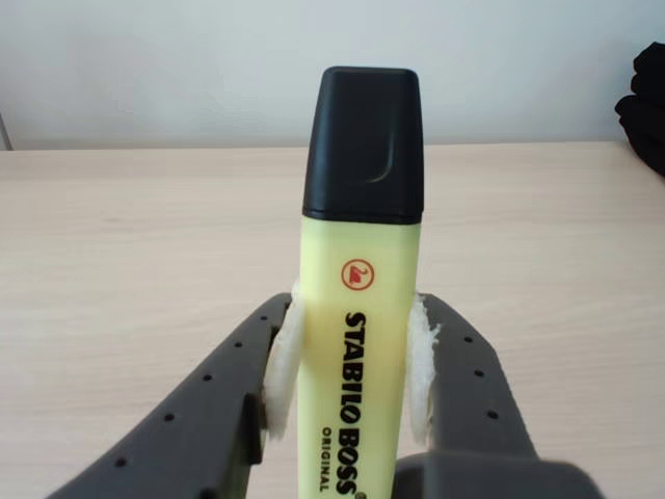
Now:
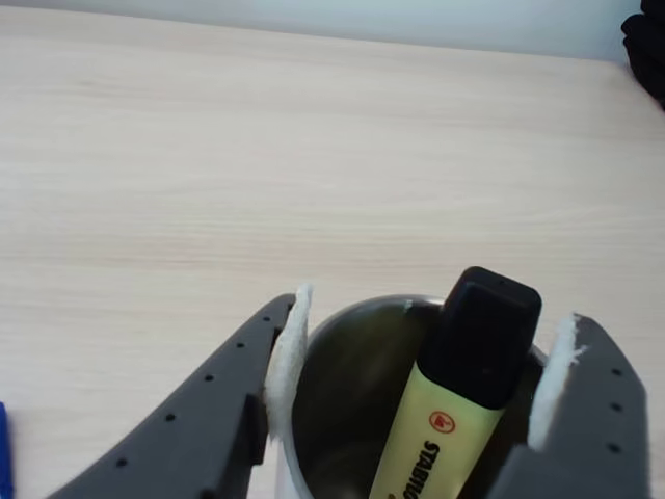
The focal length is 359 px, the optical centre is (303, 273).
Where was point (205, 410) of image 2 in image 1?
on the gripper
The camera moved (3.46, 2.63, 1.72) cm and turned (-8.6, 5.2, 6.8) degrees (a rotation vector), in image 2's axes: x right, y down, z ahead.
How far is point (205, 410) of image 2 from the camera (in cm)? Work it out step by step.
Match in image 1: it moves with the camera, so can't triangulate
Depth by eye: about 7.2 cm
